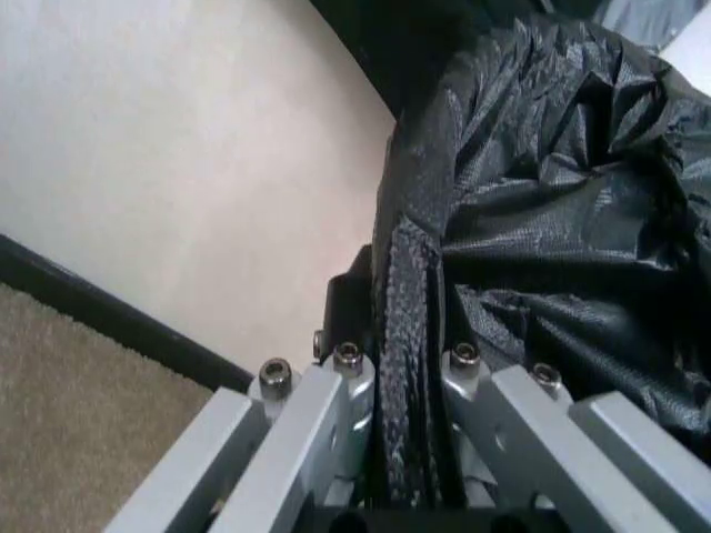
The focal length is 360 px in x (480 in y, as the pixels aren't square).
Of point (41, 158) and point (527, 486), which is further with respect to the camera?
point (41, 158)

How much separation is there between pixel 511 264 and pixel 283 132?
24.7 cm

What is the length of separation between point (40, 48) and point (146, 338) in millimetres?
277

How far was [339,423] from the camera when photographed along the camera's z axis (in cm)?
7.9

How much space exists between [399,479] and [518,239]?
0.105 metres

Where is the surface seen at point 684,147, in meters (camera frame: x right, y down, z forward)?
(0.149, -0.042, 0.159)

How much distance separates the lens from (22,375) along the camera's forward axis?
0.383 meters

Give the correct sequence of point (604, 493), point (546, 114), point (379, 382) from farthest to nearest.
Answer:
point (546, 114)
point (379, 382)
point (604, 493)

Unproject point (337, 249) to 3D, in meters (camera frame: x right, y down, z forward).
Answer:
(-0.019, -0.018, 0.420)

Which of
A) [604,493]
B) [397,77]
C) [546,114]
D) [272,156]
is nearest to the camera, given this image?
[604,493]

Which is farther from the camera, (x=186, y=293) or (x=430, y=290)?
(x=186, y=293)

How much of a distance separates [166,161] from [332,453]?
0.340m

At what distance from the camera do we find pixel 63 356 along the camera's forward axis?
0.418 metres

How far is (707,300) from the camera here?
157mm

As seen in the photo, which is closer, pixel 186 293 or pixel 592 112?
pixel 592 112

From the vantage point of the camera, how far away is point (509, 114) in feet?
0.489

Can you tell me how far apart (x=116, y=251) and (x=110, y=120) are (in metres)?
0.125

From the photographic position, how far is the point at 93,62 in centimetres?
29.5

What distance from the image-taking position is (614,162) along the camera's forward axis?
16.9cm

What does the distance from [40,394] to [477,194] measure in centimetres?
47.7

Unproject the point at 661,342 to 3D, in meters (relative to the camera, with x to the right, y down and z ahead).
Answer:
(0.144, 0.025, 0.166)

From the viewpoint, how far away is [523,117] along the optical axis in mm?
153

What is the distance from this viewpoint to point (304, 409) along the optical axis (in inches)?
2.86
